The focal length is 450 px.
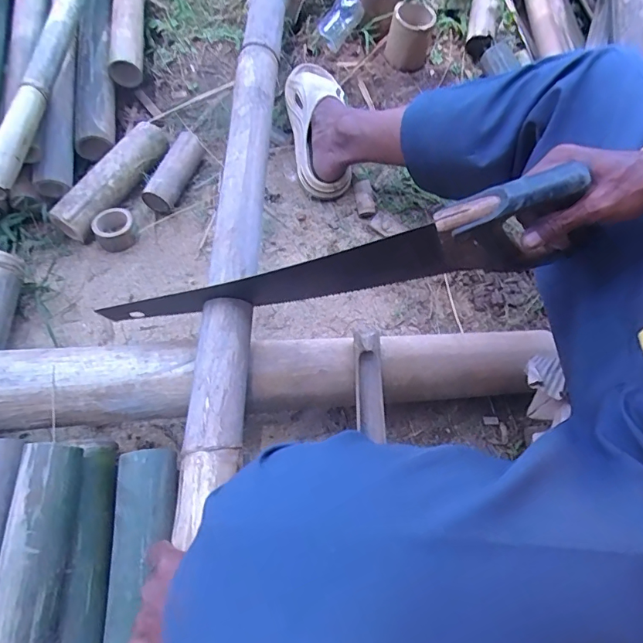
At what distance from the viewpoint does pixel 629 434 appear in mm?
319

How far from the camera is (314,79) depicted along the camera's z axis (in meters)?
0.778

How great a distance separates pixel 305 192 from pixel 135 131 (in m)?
0.319

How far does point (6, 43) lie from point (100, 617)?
898mm

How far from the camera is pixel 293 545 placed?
0.170m

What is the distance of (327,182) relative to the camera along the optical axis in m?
0.757

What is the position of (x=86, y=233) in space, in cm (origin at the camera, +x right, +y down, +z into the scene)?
(-39.3, -14.7, 75.9)

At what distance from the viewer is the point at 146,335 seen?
2.246 feet

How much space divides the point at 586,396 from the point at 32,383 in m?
0.551

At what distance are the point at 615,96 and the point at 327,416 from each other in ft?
1.611

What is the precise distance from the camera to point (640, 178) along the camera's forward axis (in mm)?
359

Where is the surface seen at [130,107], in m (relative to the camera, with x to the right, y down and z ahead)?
(-0.366, -0.409, 0.868)

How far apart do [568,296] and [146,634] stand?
0.482 metres

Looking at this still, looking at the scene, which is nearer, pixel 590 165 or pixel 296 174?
pixel 590 165

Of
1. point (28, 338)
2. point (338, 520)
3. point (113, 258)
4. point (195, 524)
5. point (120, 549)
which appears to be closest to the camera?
point (338, 520)

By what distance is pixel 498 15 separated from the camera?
2.871 ft

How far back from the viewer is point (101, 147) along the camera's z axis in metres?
0.809

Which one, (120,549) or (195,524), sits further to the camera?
(120,549)

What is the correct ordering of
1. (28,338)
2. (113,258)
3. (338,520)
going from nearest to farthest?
(338,520) → (28,338) → (113,258)

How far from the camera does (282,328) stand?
685 mm

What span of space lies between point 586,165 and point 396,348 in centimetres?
29.3

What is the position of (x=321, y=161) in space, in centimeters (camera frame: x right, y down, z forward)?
(-0.1, -25.8, 73.5)
